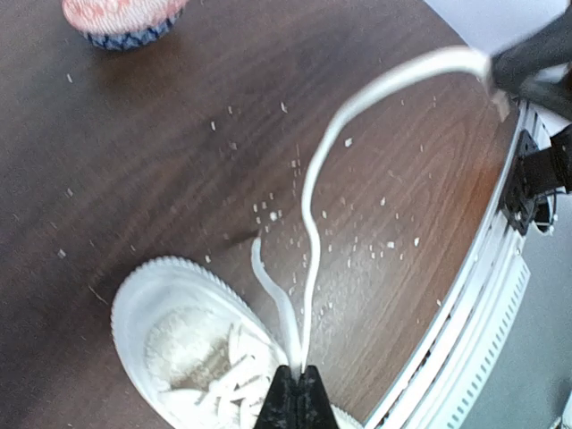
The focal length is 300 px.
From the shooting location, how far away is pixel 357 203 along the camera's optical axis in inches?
10.44

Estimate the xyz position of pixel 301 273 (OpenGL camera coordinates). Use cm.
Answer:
(0.6, -4.0, -23.8)

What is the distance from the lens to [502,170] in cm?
35.6

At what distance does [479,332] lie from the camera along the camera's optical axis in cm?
28.6

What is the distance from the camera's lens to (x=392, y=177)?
284 mm

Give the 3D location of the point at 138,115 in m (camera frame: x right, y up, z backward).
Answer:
(-0.130, 0.090, -0.218)

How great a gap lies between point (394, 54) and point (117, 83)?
316mm

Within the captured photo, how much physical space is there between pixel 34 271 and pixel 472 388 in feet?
1.46

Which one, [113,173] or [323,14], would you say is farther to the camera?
[323,14]

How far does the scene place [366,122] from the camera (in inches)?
11.31

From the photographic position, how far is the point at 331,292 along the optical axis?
243mm

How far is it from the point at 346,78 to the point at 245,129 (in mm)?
130

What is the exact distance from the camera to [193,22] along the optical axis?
249 mm

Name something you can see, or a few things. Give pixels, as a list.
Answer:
- white lace (315,170)

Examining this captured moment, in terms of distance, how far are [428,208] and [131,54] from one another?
0.33 m

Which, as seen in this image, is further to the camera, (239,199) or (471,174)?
(471,174)

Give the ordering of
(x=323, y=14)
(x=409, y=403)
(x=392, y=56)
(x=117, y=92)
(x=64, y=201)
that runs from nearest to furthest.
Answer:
(x=64, y=201) < (x=117, y=92) < (x=409, y=403) < (x=323, y=14) < (x=392, y=56)

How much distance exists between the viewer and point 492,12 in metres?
0.35
